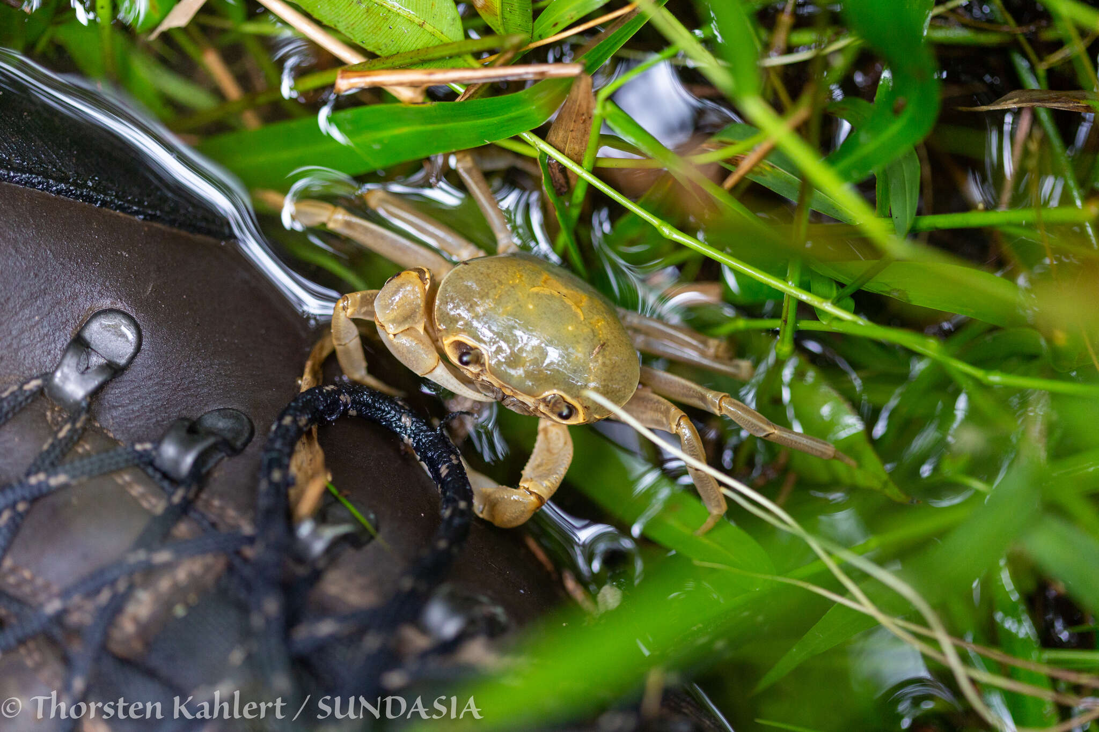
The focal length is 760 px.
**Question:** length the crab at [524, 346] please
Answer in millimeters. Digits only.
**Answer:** 121

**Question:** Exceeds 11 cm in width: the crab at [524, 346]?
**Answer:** No.

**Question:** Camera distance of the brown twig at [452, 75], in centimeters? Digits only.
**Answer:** 12.5

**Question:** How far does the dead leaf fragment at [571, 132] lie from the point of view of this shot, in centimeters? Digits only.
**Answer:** 13.4

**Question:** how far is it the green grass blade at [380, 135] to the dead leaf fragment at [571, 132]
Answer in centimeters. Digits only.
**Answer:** 3.6

